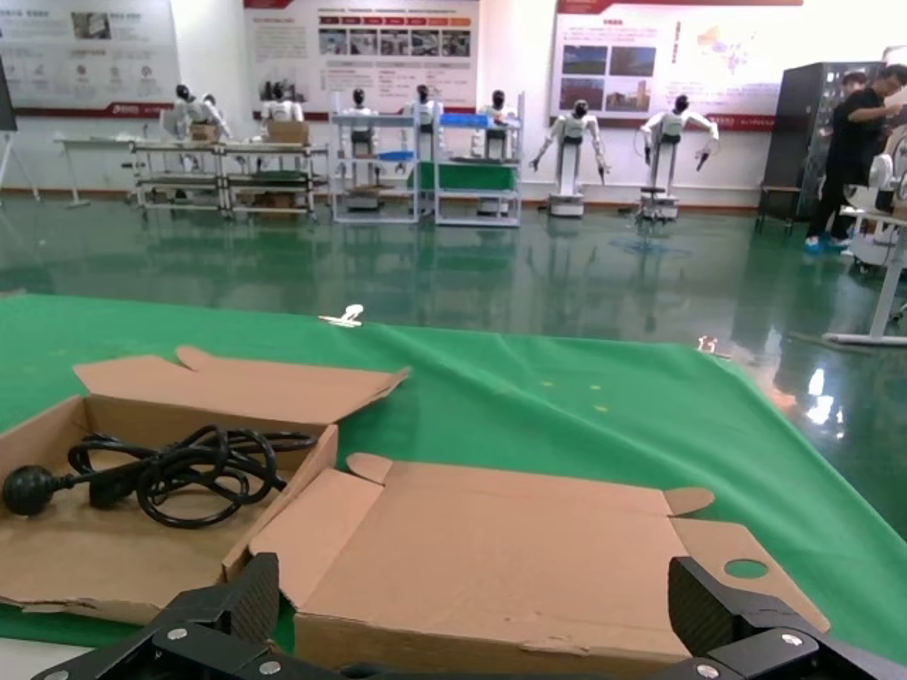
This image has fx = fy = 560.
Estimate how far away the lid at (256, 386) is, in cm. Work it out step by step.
True size ≈ 30.7 cm
Edges: (76, 367), (379, 399)
Size in the image = √((379 - 76)² + (399 - 367)²) = 305 px
Depth = focal length × true size / size in the image = 560 × 30.7 / 305 = 56.4 cm
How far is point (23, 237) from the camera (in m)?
4.29
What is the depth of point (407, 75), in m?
5.66
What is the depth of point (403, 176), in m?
5.31
